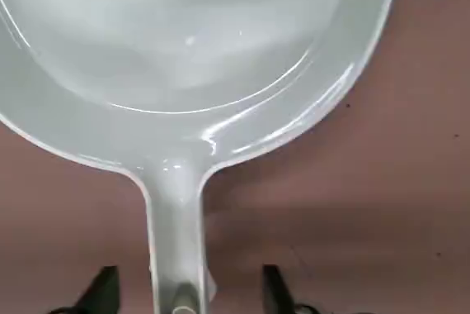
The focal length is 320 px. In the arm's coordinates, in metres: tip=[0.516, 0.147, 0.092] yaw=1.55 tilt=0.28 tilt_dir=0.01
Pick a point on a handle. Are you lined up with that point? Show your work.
Handle: at (171, 187)
Where the gripper would land: (193, 273)
Gap right in the picture ≈ -0.010 m
Gap up in the picture ≈ 0.037 m
Picture right, in the arm's axes = (cos(yaw), sin(yaw)) = (cos(1.55), sin(1.55)) = (0.021, 1.000)
Picture up, in the arm's axes = (-sin(yaw), cos(yaw)) = (-1.000, 0.021)
Move = gap right × picture right + gap up × picture up = -0.010 × (0.021, 1.000) + 0.037 × (-1.000, 0.021) = (-0.037, -0.009) m
Goal = tip + move = (0.516, 0.147) + (-0.037, -0.009) = (0.479, 0.138) m
Length of the move = √((-0.037)² + (-0.009)²) = 0.038 m
Lined up (within 0.02 m)? 0.038 ≥ 0.02, so no
